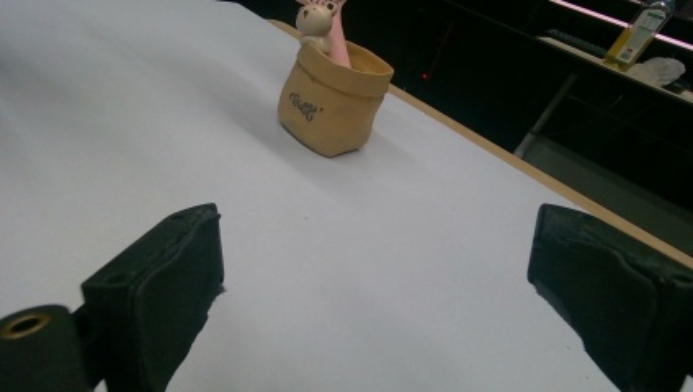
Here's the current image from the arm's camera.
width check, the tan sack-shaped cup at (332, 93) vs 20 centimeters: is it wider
No.

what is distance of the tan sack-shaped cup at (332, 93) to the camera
26.7 centimeters.

